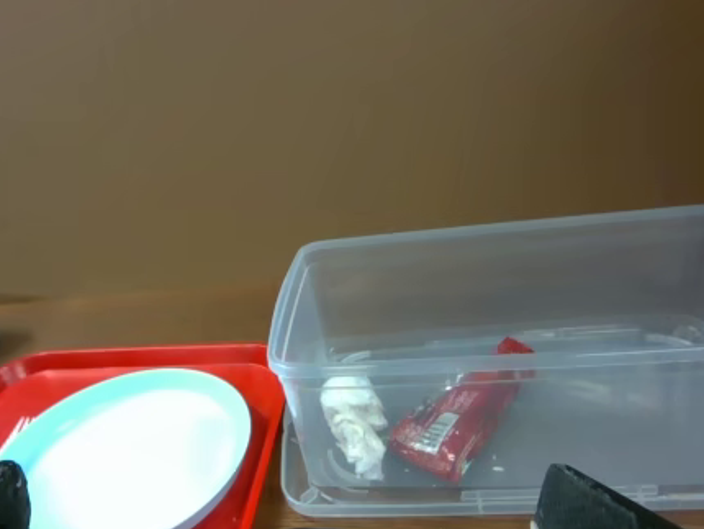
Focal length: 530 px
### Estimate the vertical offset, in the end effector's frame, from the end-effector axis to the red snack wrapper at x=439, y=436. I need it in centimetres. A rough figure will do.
down 12

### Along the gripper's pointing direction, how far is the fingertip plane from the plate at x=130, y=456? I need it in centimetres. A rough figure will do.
23

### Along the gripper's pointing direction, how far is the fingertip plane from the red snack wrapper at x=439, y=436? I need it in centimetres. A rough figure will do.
16

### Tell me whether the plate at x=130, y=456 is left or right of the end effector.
left

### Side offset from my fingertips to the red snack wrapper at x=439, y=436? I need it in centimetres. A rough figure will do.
right 8

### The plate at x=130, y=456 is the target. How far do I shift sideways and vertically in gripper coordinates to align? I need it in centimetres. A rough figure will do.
left 11, down 20

